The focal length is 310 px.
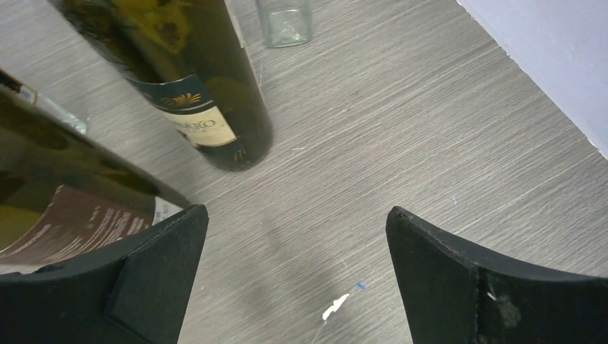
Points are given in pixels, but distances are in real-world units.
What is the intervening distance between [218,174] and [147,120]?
103 mm

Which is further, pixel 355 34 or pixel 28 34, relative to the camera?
pixel 28 34

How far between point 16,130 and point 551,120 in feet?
1.29

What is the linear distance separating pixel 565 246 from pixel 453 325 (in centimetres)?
25.0

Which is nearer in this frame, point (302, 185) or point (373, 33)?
point (302, 185)

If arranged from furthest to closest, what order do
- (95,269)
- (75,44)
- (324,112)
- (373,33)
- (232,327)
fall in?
(75,44) > (373,33) > (324,112) > (232,327) > (95,269)

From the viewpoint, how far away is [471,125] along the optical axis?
29.7 cm

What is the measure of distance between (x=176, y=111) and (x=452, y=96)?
0.852 ft

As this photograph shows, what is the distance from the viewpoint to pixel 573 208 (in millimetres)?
266

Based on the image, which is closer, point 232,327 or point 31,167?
point 31,167

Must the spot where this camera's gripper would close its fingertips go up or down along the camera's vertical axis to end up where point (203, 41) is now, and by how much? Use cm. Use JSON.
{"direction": "up", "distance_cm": 8.5}

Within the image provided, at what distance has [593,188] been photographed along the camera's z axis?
0.27 metres

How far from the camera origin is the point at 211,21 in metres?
0.15

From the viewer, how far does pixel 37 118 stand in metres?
0.13

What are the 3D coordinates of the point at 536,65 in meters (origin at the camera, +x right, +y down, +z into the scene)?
(0.242, -0.113, 0.314)

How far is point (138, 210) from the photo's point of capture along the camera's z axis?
19.1 cm

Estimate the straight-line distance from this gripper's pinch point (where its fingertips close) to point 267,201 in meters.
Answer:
0.14

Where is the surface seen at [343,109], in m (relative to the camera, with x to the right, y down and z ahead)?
(0.043, -0.067, 0.312)

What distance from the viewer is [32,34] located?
1.222ft

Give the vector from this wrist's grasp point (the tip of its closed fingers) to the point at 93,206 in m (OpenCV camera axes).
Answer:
(-0.101, -0.003, 0.005)

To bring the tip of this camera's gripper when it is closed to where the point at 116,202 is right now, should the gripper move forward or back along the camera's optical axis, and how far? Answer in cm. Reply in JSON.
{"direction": "forward", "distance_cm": 2.2}

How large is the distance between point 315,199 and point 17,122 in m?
0.21

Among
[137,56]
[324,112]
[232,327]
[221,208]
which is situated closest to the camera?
[137,56]

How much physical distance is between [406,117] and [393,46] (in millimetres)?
86

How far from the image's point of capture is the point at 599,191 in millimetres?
270

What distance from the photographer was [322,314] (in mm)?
254

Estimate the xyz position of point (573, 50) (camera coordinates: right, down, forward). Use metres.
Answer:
(0.254, -0.116, 0.285)
